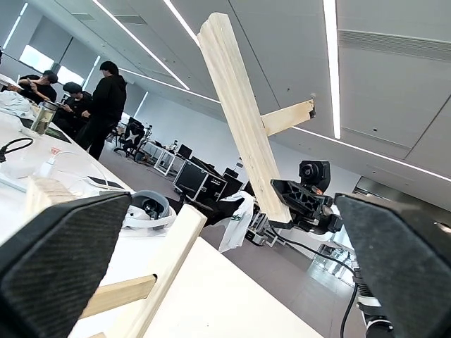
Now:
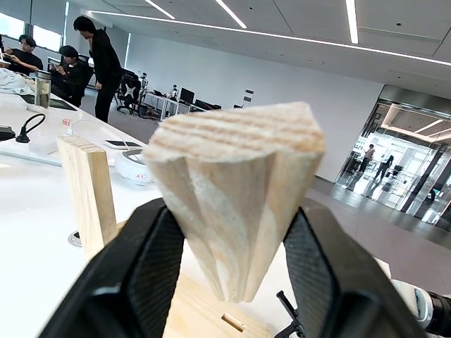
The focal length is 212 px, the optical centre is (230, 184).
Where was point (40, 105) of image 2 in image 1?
[35, 131]
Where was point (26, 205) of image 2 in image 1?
out of view
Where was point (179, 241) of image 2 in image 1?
on the gripper
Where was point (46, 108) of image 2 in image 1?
[41, 134]
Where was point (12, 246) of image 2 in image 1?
out of view
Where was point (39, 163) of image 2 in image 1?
[4, 185]
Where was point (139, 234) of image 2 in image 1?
on the gripper
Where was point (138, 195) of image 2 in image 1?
hidden
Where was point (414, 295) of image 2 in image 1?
out of view
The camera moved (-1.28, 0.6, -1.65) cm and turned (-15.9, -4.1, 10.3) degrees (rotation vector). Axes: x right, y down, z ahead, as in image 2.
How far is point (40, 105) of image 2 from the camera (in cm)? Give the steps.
Same point in image 1: (35, 131)
Lens distortion: small
With the camera's turn undone = (35, 131) rotated by (15.9, 4.1, -10.3) degrees = (35, 106)
Disparity in x = 35 - 40 = -5 px, too small to triangulate
Estimated depth ≈ 113.0 cm
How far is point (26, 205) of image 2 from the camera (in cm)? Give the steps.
Same point in image 1: out of view, so can't triangulate
Estimated depth ≈ 42.6 cm
